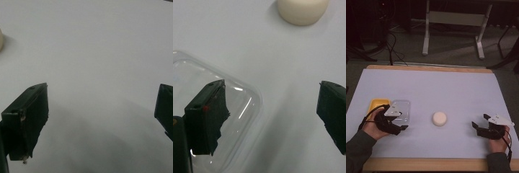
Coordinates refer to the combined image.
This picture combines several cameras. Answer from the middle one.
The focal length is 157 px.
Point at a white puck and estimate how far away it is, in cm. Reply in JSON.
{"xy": [302, 11], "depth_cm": 18.8}
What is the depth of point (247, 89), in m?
0.181
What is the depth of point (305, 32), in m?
0.208
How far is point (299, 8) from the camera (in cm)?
18.7
